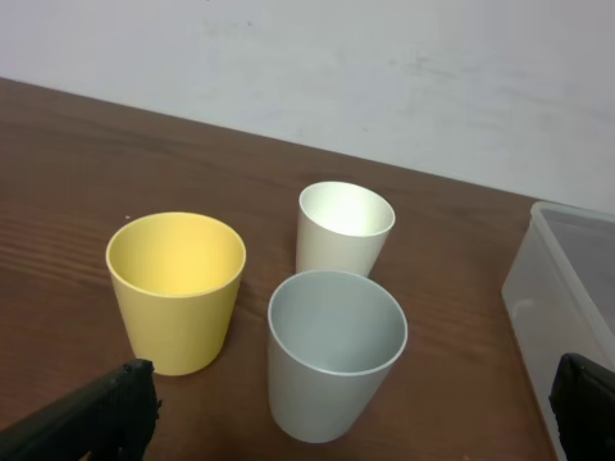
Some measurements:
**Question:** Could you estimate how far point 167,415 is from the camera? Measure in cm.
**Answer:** 25.2 centimeters

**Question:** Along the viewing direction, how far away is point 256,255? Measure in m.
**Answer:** 0.387 meters

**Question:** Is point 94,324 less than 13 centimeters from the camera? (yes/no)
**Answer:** no

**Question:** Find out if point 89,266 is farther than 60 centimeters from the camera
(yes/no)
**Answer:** no

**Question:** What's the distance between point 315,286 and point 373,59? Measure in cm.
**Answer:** 37.4 centimeters

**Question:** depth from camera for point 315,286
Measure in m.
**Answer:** 0.251 meters

